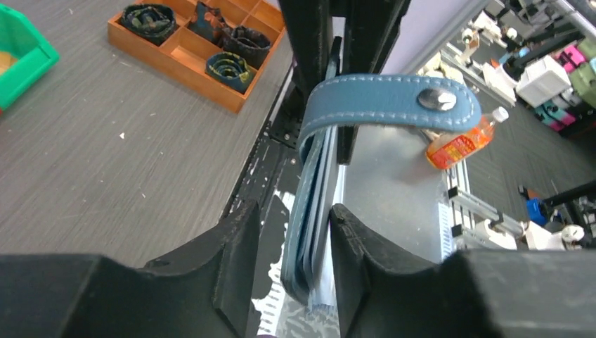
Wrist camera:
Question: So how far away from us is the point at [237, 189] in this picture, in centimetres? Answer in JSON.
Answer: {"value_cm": 52.3}

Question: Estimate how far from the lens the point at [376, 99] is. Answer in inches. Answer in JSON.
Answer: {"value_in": 3.4}

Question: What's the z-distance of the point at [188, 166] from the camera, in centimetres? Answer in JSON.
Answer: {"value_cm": 49.9}

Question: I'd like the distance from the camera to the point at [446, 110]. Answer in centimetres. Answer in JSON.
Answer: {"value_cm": 7.8}

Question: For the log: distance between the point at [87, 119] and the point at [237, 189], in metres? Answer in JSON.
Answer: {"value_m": 0.252}

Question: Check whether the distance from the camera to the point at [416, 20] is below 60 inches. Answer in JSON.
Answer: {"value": true}

